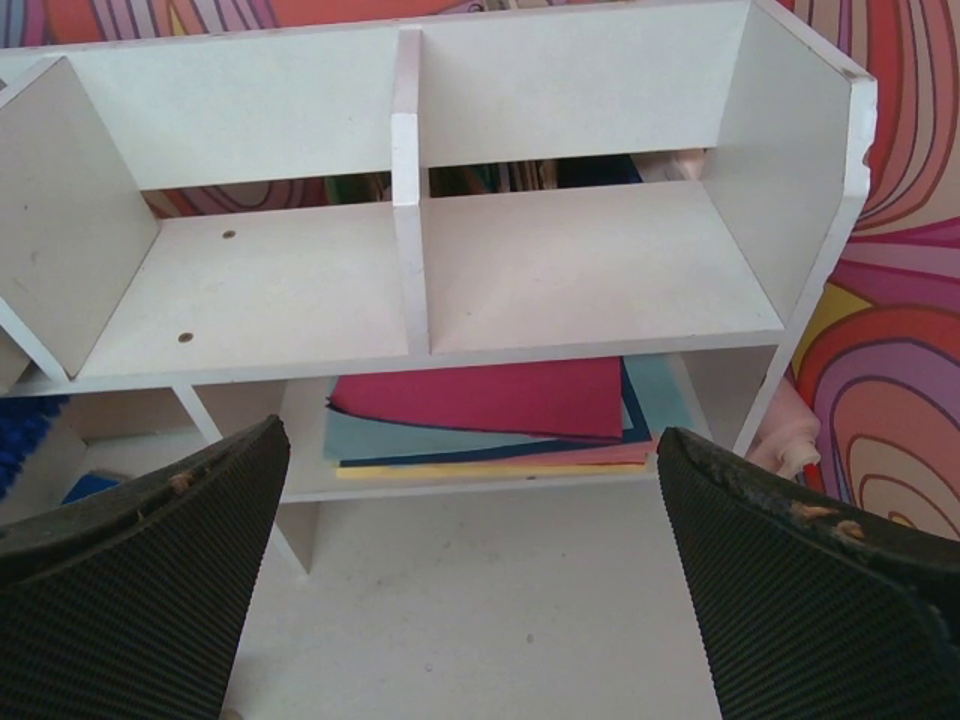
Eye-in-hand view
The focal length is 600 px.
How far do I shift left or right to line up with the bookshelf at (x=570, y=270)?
Right: 0.053m
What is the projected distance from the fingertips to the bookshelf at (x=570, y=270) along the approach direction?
0.178m
